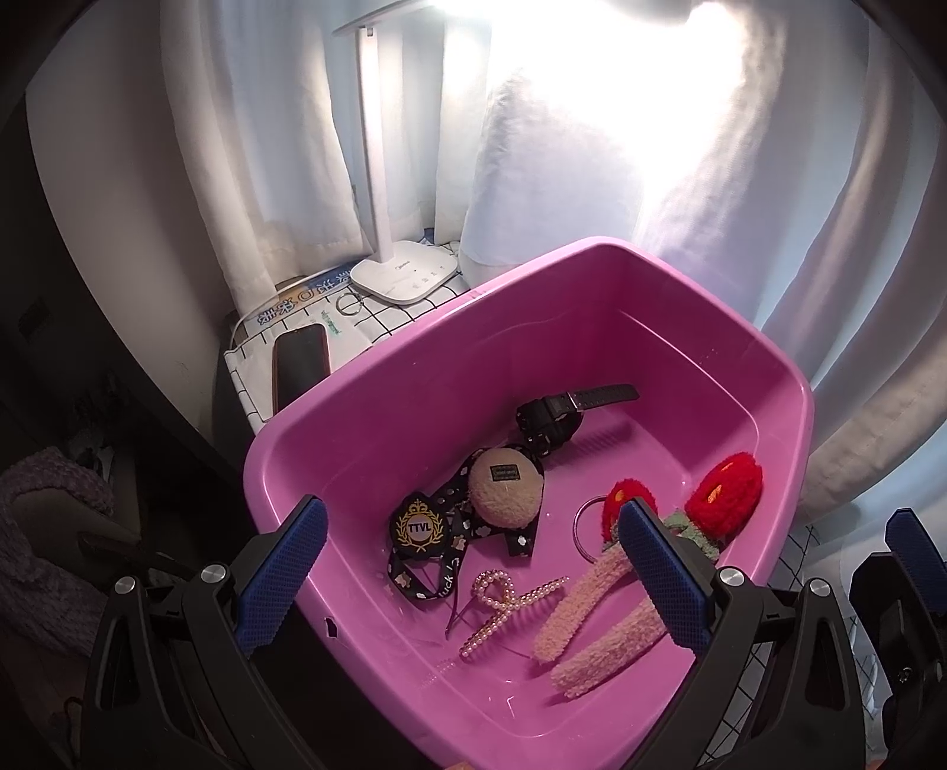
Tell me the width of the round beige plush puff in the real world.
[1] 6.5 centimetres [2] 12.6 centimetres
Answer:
1
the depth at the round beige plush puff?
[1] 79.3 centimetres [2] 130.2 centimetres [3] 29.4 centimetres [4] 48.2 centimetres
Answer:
3
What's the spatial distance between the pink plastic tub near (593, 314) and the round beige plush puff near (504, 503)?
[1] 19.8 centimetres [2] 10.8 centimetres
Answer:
1
